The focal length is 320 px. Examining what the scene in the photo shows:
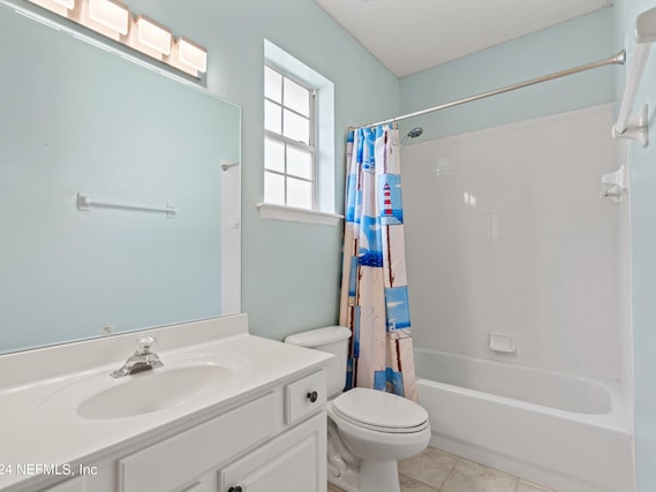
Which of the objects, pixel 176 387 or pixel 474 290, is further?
pixel 474 290

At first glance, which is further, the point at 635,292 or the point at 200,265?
the point at 200,265

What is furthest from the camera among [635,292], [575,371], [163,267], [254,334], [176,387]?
[575,371]

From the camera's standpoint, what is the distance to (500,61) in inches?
89.9

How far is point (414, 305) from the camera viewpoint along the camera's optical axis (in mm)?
2641

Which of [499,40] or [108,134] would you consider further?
[499,40]

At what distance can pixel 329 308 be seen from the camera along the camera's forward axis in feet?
6.52

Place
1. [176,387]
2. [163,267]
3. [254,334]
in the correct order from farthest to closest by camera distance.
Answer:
1. [254,334]
2. [163,267]
3. [176,387]

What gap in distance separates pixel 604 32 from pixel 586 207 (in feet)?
3.54

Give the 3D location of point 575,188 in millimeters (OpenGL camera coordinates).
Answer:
(1564, 363, -1988)

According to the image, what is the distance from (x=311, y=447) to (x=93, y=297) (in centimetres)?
86

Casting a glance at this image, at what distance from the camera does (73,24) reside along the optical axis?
1057mm

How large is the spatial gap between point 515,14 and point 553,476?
261 cm

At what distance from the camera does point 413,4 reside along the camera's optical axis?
75.6 inches

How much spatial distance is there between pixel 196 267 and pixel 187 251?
0.08 metres

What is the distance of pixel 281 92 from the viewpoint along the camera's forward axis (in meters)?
1.95

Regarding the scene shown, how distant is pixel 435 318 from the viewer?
2530 millimetres

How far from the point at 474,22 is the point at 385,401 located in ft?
7.76

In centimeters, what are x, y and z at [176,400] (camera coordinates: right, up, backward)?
(-48, -49, -104)

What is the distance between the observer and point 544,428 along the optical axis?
1.54 metres

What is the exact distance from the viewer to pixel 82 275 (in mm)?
1042

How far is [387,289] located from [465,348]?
3.15 feet

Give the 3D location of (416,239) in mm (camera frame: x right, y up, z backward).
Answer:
(734, 56, -2644)
